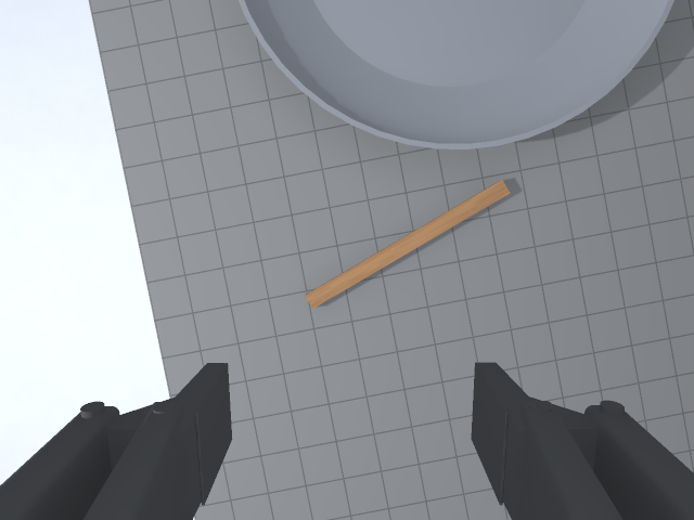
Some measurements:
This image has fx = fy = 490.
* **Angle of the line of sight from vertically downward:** 1°
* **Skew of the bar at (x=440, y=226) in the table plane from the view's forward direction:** 62°
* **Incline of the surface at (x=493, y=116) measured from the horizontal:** 24°
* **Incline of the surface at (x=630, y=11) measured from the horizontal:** 25°
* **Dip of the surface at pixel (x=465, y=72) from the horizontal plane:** 0°
